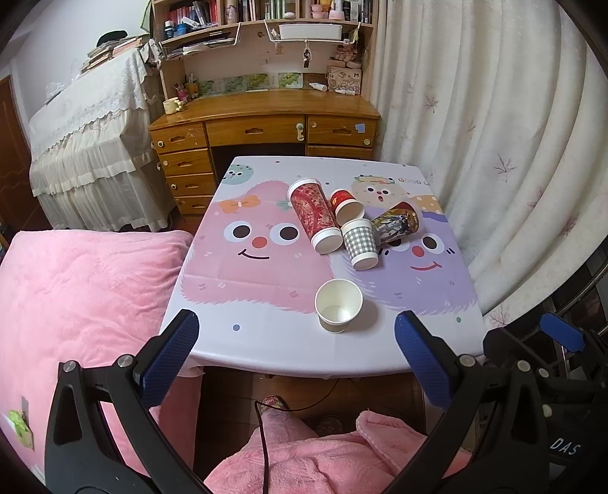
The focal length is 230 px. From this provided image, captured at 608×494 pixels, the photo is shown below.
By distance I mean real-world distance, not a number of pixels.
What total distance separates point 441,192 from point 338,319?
0.546 meters

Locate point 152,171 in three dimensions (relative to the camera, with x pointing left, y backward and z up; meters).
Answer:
(0.952, -1.264, 0.456)

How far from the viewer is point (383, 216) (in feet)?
1.652

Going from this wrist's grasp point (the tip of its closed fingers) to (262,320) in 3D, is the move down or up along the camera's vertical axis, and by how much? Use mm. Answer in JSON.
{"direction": "down", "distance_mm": 113}

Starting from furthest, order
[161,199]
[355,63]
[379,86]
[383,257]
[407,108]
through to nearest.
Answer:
[161,199], [355,63], [379,86], [407,108], [383,257]

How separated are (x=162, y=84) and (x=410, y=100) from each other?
1.442 m

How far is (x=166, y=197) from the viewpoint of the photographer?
1.453 metres

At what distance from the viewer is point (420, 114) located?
65.4 centimetres

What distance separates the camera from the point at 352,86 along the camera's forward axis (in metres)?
1.220

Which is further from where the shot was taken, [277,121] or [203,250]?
[277,121]

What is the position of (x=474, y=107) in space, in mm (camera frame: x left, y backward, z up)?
(-472, -415, 358)

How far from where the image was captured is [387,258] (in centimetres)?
50.5

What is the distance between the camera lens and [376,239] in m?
0.493

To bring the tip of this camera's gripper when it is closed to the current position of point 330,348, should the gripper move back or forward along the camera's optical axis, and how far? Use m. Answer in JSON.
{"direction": "forward", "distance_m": 0.248}

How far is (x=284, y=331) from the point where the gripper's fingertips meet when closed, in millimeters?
300

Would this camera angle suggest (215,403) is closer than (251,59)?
Yes

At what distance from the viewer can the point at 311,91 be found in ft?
4.200

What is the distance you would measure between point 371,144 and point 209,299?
1.066 metres

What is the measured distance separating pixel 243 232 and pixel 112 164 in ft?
3.961

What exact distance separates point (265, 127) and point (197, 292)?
91.0 cm

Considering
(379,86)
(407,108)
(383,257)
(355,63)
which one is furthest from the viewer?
(355,63)

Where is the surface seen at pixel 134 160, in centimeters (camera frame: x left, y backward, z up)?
(97.1, -107.7, 48.0)

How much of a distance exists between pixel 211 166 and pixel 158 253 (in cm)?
72.9

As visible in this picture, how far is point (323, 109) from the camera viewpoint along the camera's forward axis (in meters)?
1.015

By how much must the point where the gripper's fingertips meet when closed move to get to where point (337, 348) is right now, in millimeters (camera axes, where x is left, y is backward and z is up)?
(-70, -248, -155)

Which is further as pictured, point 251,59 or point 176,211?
point 176,211

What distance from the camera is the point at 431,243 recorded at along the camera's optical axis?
53.3cm
